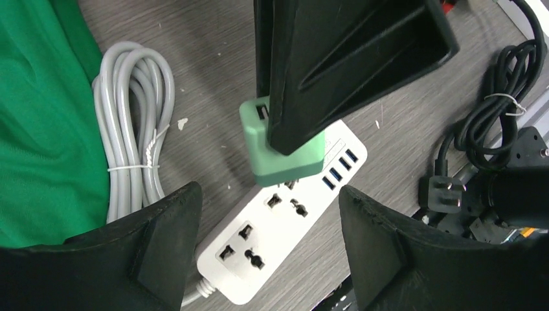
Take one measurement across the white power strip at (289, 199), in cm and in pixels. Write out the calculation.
Physical span ≈ 15.7 cm
Opposite edges: (212, 286), (351, 131)
Span in pixels = √((351 - 212)² + (286 - 131)²) = 208 px
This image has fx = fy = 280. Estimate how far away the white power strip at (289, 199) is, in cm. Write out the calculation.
Depth = focal length × physical span / span in pixels = 280 × 15.7 / 208 = 21.1 cm
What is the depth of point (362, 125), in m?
0.27
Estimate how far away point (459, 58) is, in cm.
32.0
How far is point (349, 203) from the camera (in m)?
0.13
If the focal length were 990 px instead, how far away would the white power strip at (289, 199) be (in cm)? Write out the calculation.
Depth = focal length × physical span / span in pixels = 990 × 15.7 / 208 = 74.7 cm
